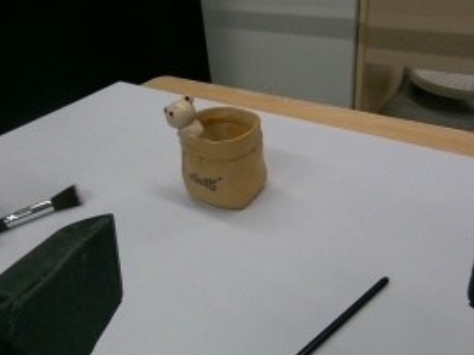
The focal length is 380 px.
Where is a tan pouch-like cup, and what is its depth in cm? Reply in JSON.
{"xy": [223, 161], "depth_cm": 33.8}
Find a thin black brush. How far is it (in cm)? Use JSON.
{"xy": [65, 200], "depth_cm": 39.6}
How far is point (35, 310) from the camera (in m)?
0.060
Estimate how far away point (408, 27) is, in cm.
134.7
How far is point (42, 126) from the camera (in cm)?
57.4
